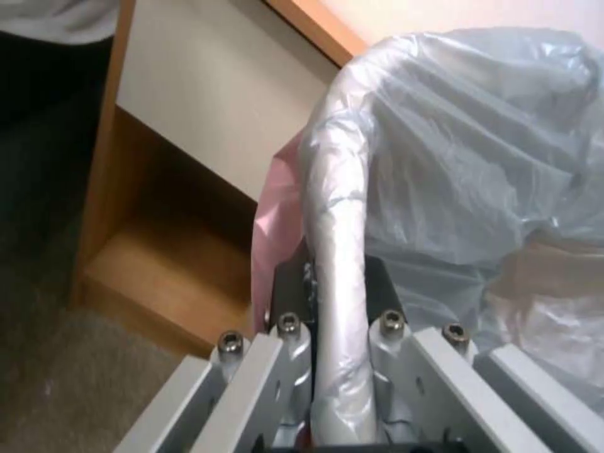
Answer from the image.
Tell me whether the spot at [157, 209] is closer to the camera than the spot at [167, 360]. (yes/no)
no
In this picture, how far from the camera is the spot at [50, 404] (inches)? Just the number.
15.9
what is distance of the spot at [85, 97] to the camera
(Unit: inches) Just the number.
19.9
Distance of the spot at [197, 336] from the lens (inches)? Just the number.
19.3
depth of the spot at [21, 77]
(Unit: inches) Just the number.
14.0
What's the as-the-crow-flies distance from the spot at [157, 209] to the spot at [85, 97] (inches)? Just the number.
7.1
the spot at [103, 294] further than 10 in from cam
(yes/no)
yes
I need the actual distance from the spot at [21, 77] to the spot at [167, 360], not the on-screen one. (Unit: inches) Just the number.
13.8
